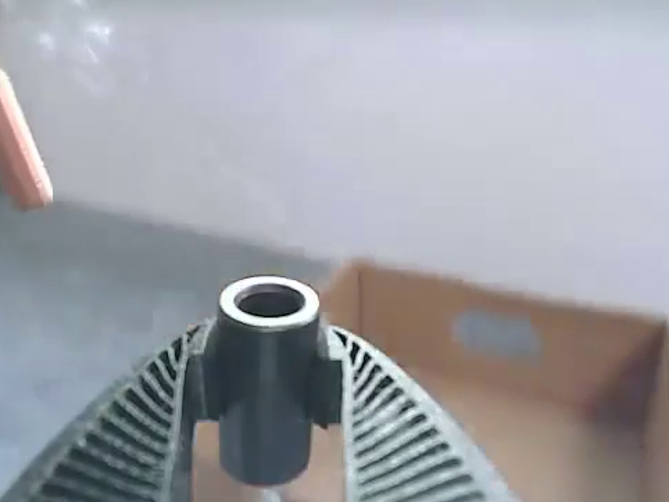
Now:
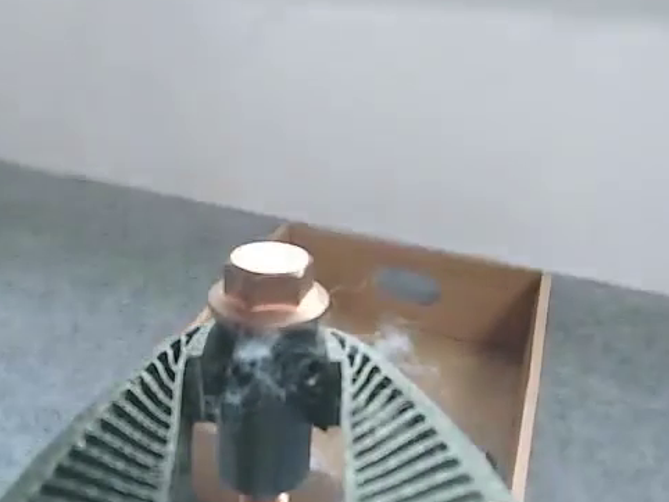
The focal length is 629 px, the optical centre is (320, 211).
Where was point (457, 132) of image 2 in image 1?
[555, 172]
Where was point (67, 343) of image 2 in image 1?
[107, 380]
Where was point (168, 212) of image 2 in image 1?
[230, 259]
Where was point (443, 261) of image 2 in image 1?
[544, 309]
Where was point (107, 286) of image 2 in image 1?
[158, 325]
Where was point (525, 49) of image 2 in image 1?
[638, 75]
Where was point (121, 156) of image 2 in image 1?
[187, 200]
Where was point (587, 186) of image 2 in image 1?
out of view
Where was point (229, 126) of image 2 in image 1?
[300, 167]
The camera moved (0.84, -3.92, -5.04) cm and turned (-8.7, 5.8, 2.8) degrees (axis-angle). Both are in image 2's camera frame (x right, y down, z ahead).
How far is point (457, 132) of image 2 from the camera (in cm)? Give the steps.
Same point in image 1: (555, 172)
Lens distortion: small
With the camera's turn undone = (555, 172) rotated by (8.7, -5.8, -2.8) degrees = (485, 67)
Disparity in y = 67 - 132 = -65 px
Pixels from centre = 67 - 211 = -144 px
Depth = (focal length * move down - pixels from centre * move ahead) / disparity = (629 * (-3.92) - (-144) * (-5.04)) / (-65) = (-2465.68 - 725.76) / (-65) = -3191.44 / (-65) = 49.1 cm
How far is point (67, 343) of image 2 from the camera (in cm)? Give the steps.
Same point in image 1: (107, 380)
Lens distortion: small
With the camera's turn undone = (107, 380) rotated by (8.7, -5.8, -2.8) degrees = (47, 297)
Disparity in y = 297 - 343 = -46 px
Pixels from centre = 297 - 211 = 86 px
Depth = (focal length * move down - pixels from centre * move ahead) / disparity = (629 * (-3.92) - 86 * (-5.04)) / (-46) = (-2465.68 - (-433.44)) / (-46) = -2032.24 / (-46) = 44.2 cm
